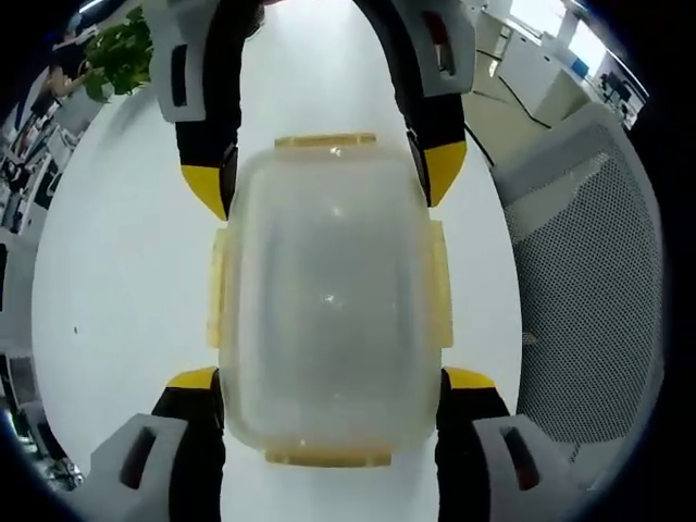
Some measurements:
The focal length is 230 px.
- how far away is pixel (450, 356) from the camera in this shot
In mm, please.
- Depth: 161 millimetres.
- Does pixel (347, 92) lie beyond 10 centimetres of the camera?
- yes
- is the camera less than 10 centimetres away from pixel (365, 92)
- no
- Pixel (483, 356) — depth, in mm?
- About 159 millimetres.
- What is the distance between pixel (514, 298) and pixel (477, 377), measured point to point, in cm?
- Straight line: 13.6 centimetres.
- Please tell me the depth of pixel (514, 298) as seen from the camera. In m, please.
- About 0.170 metres.
